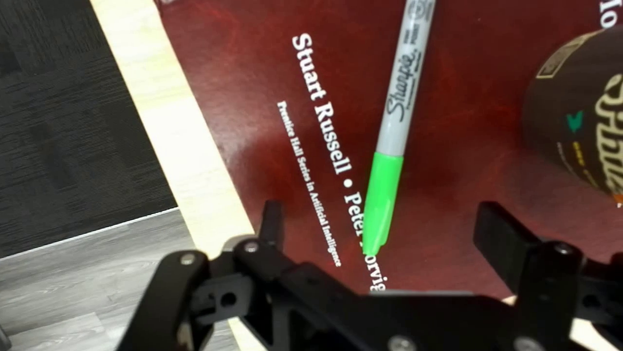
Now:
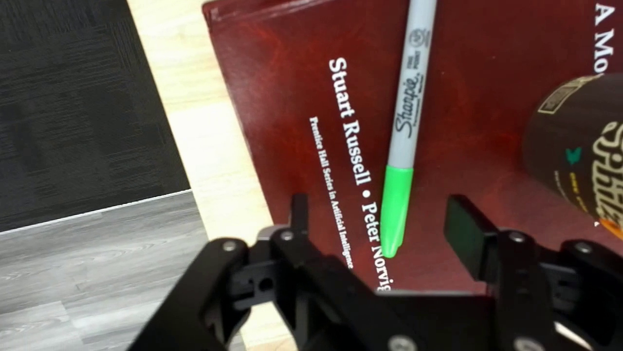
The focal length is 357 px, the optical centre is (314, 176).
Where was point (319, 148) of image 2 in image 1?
[291, 135]
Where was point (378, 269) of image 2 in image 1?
[370, 266]
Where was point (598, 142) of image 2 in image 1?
[601, 101]
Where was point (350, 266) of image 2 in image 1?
[338, 264]
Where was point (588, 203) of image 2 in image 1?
[596, 176]
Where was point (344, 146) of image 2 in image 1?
[318, 131]
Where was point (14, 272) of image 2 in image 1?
[51, 286]
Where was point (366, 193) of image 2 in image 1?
[347, 182]
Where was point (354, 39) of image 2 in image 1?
[317, 12]
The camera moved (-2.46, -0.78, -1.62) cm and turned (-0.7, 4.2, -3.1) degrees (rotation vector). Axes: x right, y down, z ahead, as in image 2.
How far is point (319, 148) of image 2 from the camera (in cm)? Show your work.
In image 1: (291, 135)
Lens distortion: small
Corrected for the turn = (291, 135) rotated by (0.7, -4.2, 3.1) degrees = (267, 128)
Shift in x = 267 - 319 = -52 px
Pixels from centre = 267 - 314 = -47 px
Depth = (focal length * move right - pixels from centre * move ahead) / shift = (357 * (-2.46) - (-47) * (-1.62)) / (-52) = (-878.22 - 76.14) / (-52) = -954.36 / (-52) = 18.4 cm
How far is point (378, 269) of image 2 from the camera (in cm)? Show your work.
In image 1: (370, 266)
Lens distortion: small
Corrected for the turn = (370, 266) rotated by (0.7, -4.2, 3.1) degrees = (339, 263)
Shift in x = 339 - 378 = -39 px
Pixels from centre = 339 - 314 = 25 px
Depth = (focal length * move right - pixels from centre * move ahead) / shift = (357 * (-2.46) - 25 * (-1.62)) / (-39) = (-878.22 - (-40.5)) / (-39) = -837.72 / (-39) = 21.5 cm
